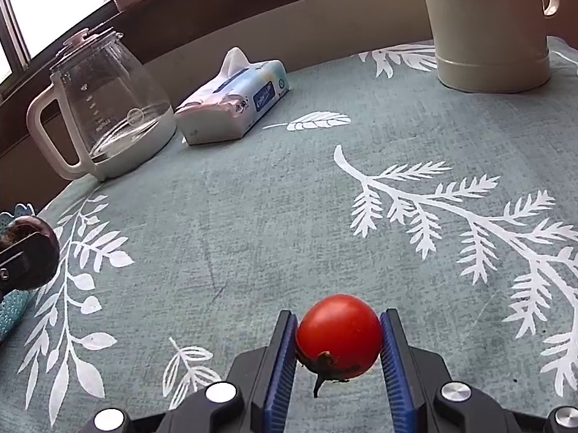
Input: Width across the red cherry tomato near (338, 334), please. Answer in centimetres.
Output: 2.6 centimeters
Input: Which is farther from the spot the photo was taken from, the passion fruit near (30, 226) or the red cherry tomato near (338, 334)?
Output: the passion fruit
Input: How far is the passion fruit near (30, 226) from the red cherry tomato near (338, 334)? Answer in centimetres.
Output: 17.7 centimeters
